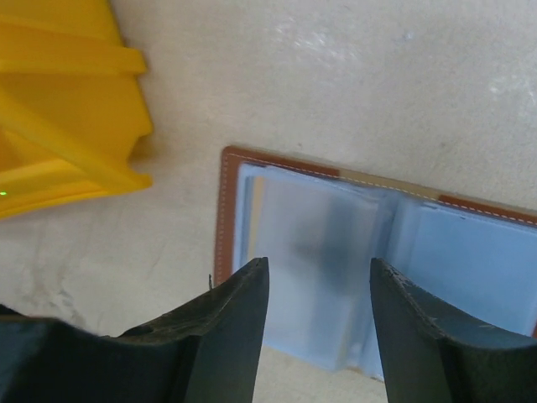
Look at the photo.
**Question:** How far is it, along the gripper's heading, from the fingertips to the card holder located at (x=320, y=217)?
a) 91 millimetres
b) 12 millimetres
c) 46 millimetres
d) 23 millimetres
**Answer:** d)

